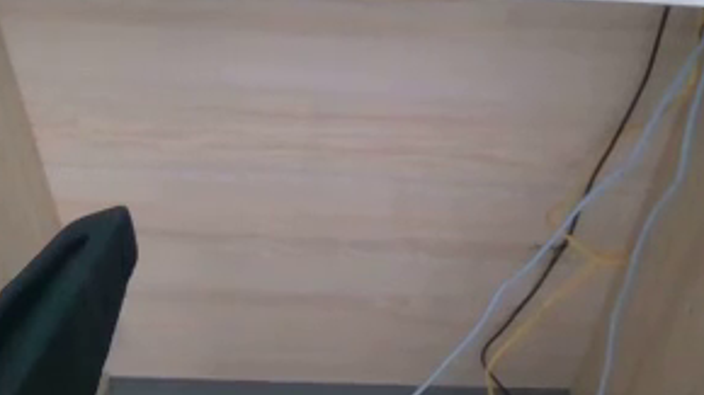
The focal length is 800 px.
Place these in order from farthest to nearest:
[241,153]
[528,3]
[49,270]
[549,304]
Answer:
1. [549,304]
2. [241,153]
3. [528,3]
4. [49,270]

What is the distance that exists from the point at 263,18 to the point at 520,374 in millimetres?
706

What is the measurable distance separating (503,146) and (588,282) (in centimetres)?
27.4

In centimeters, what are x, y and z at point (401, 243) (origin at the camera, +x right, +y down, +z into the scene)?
(6.7, 6.4, 106.3)

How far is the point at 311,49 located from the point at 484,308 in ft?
1.57

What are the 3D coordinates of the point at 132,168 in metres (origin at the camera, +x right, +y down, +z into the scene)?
(-0.267, -0.033, 0.991)

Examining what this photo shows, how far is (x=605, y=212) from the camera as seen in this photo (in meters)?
1.01

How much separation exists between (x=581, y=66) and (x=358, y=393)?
622mm

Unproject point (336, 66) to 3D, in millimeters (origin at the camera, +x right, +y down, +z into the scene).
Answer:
(-16, -141, 893)

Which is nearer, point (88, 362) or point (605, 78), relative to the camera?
point (88, 362)

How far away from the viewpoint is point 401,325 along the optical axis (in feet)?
3.86

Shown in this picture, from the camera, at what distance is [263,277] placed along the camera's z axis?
111.3 cm

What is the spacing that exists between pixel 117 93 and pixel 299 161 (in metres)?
0.22

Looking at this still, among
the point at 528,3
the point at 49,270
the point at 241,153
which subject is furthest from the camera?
the point at 241,153

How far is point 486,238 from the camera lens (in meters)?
1.05

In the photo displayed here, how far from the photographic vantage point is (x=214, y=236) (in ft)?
3.50

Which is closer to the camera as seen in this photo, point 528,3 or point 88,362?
point 88,362

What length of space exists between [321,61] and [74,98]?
285 mm

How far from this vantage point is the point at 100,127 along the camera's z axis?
955 millimetres

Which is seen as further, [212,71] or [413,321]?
[413,321]

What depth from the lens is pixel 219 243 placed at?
1.07m

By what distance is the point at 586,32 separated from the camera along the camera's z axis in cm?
85.6

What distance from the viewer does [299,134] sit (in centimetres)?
95.5
